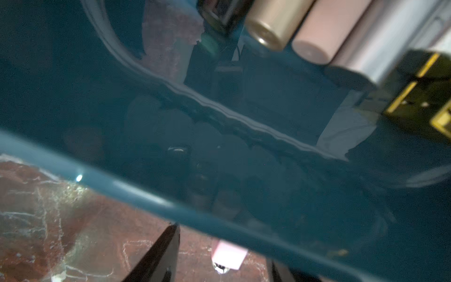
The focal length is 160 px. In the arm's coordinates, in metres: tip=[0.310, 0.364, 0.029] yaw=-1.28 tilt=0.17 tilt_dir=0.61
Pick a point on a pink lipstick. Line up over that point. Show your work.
Pink lipstick: at (228, 255)
Spot straight below the gripper: (222, 209)
Offset right in the picture: about 0.005 m
Offset up in the picture: about -0.019 m
Picture right, in the arm's axes = (cos(yaw), sin(yaw)) = (cos(-1.28), sin(-1.28)) = (0.287, -0.958)
Picture up, in the arm's axes = (-sin(yaw), cos(yaw)) = (0.958, 0.287)
Move = offset right * picture right + offset up * picture up = 0.005 * (0.287, -0.958) + (-0.019) * (0.958, 0.287) = (-0.017, -0.010) m
Goal = tip + move = (0.310, 0.364) + (-0.017, -0.010) = (0.293, 0.354) m
Length of the move = sqrt((-0.017)^2 + (-0.010)^2) = 0.01972 m
Lined up to begin with (within 0.02 m)? 0.01972 < 0.02, so yes
